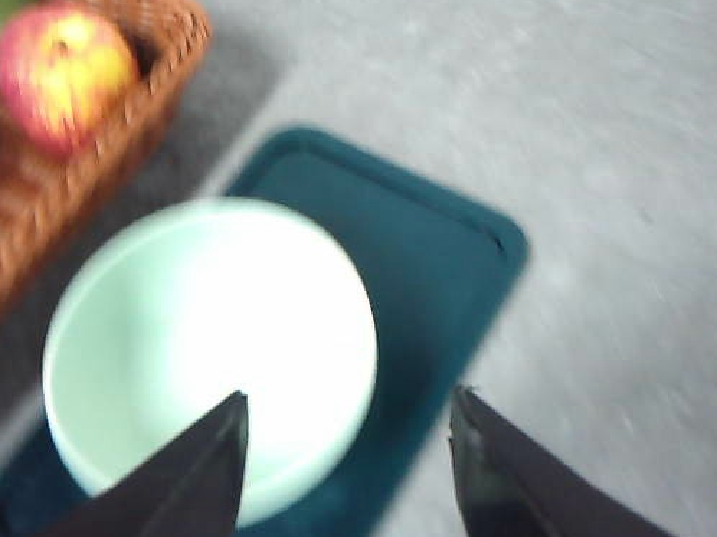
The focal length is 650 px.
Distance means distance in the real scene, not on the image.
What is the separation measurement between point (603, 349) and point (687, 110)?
152mm

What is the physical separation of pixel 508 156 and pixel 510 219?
4.6cm

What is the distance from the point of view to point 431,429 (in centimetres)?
29.9

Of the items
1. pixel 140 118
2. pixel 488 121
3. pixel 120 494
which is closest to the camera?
pixel 120 494

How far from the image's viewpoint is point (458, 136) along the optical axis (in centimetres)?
36.8

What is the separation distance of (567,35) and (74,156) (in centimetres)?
29.0

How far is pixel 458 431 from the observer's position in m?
0.11

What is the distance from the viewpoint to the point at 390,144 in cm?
36.8

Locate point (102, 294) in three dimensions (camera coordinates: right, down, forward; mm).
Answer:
(-109, 11, 276)

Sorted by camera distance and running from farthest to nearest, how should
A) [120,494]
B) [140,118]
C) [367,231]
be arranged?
[367,231], [140,118], [120,494]

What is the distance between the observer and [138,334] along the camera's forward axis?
0.30 metres

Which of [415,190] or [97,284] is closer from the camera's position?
[97,284]

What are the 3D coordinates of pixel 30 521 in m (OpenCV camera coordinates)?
(-0.148, 0.115, 0.296)

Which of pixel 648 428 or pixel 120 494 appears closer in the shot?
pixel 120 494

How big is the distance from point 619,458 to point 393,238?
0.484ft

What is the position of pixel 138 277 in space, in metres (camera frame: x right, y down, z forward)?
(-0.097, 0.004, 0.286)

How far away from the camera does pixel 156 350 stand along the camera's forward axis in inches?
11.98

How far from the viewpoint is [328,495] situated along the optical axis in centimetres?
29.3

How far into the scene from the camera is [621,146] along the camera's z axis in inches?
14.16

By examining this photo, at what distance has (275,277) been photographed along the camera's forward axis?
302 millimetres

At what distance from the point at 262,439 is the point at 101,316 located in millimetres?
88

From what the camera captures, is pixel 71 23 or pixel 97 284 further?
pixel 71 23

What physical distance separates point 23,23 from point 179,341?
17.5 cm
